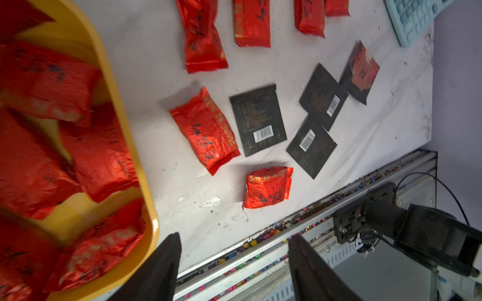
Is the red tea bag seen at (251, 10) sitting left or right of the fingertips?
right

In this wrist-cam shot, is the creased red sachet seen at (109, 240) on the left or the right side of the fingers?
left

Suppose you drive the end effector forward by 10 centimetres. Would you still come up short of the creased red sachet seen at (109, 240)? Reply YES or NO.
NO

How much further along its pointing direction must the tool tip go to reach the level of the red tea bag seen at (251, 10) (cm)? Leave out the unit.
22

